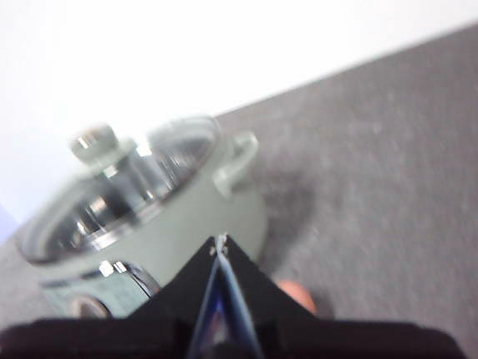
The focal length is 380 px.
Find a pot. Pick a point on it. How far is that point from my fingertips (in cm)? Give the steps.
Where the fingertips would meet: at (219, 245), depth ≈ 13.4 cm
Pot: at (123, 228), depth ≈ 30.0 cm
Ahead = object depth − fingertip depth = 30.0 − 13.4 = 16.6 cm
Right of the fingertips ≈ -7.7 cm
Down from the fingertips ≈ 1.8 cm
Distance = √(ahead² + right² + down²) = √(16.6² + (-7.7)² + 1.8²) = 18.4 cm
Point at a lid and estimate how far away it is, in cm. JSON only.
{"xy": [93, 220], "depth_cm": 48.0}
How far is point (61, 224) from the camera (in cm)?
45.0
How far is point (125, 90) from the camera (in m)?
0.977
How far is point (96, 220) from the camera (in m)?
0.483
